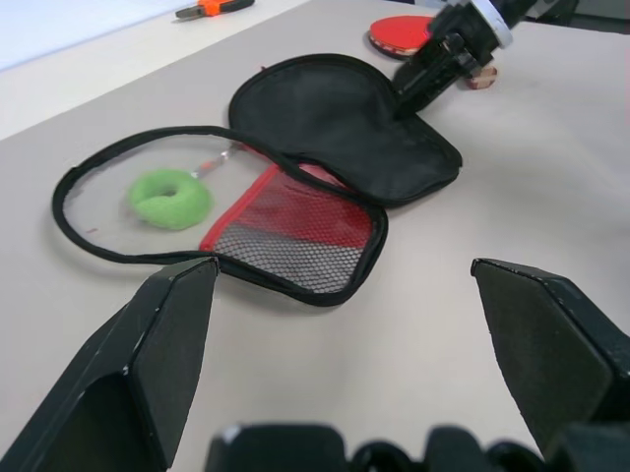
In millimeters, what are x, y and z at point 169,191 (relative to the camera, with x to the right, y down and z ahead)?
(-115, -38, 309)

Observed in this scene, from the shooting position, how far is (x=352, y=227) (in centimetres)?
29.1

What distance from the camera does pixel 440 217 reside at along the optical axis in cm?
31.6

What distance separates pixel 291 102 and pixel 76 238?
0.256 meters

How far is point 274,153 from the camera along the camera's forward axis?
341 millimetres

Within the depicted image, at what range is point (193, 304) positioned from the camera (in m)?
0.085

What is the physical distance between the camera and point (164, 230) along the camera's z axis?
29.0 cm

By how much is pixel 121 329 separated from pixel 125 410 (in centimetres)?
1.3

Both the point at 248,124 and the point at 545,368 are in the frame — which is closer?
the point at 545,368

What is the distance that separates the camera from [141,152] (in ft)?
1.184

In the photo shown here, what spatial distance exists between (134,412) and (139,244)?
0.240m

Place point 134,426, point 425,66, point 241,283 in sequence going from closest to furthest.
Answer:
point 134,426 < point 241,283 < point 425,66

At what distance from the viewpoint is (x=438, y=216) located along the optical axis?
1.037 ft

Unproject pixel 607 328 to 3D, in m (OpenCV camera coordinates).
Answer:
(0.050, 0.015, 0.064)

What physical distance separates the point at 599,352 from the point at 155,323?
7.3 centimetres

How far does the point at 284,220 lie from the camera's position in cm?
29.4

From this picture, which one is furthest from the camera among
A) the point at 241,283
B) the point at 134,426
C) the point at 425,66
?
the point at 425,66

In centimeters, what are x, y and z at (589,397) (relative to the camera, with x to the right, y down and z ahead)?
(4.5, 2.6, 6.2)

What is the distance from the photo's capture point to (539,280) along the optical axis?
7.6cm

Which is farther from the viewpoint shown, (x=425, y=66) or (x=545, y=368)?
(x=425, y=66)

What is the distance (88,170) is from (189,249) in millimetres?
137

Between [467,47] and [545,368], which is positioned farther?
[467,47]

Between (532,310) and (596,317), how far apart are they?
12 millimetres
